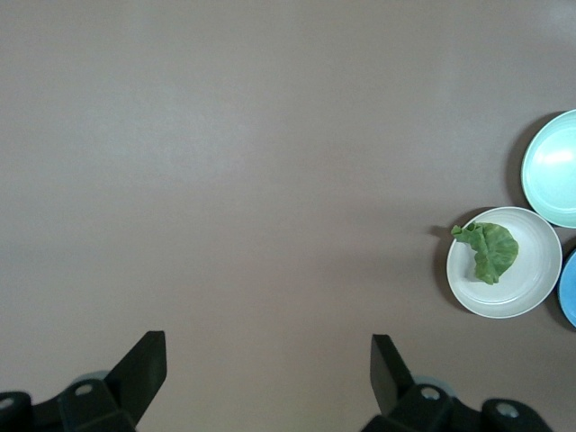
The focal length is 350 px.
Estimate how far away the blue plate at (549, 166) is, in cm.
58.2
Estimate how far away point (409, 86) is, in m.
0.581
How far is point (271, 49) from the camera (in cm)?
57.4
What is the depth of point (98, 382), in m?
0.112
